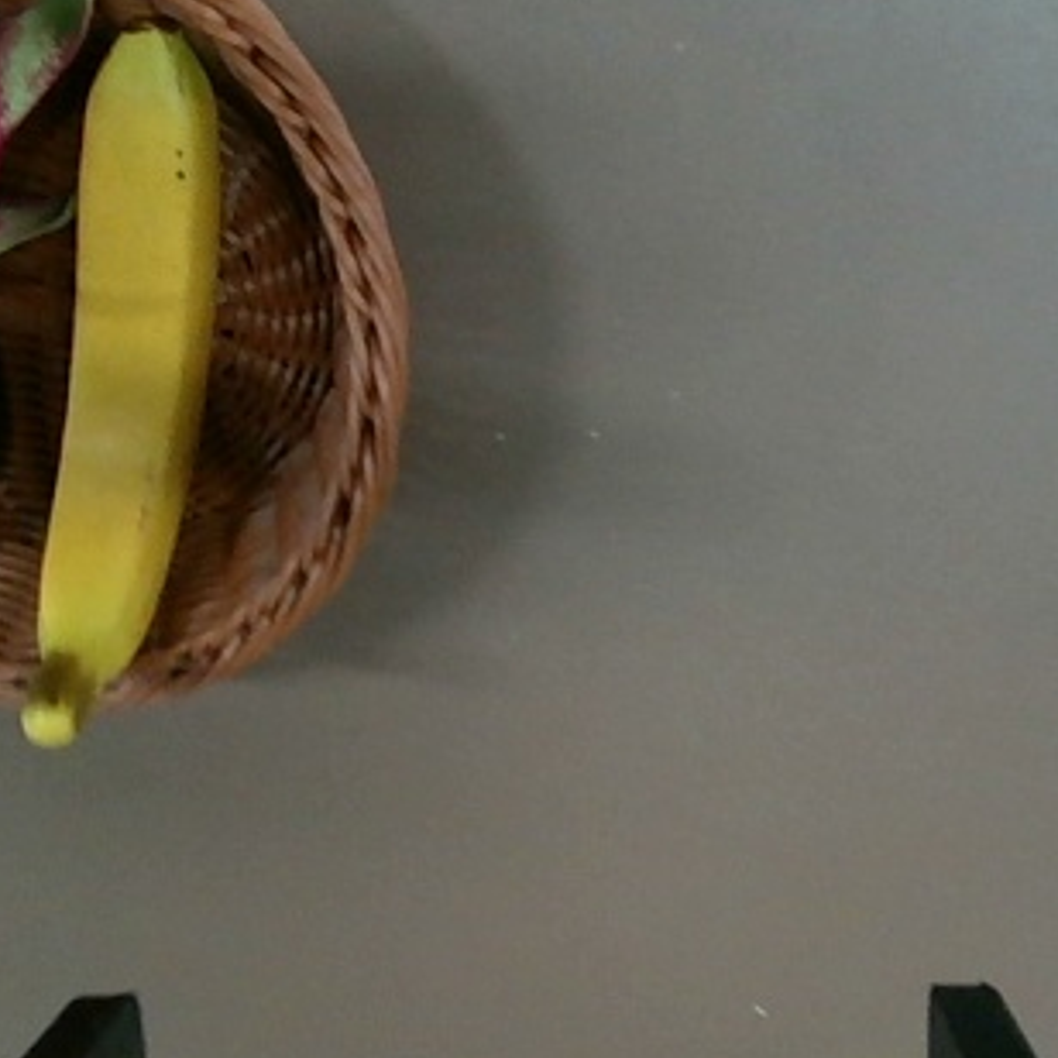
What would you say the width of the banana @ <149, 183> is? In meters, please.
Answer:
0.036 meters
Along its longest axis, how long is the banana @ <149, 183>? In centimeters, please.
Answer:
18.7 centimeters
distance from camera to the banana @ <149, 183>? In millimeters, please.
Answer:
351 millimeters
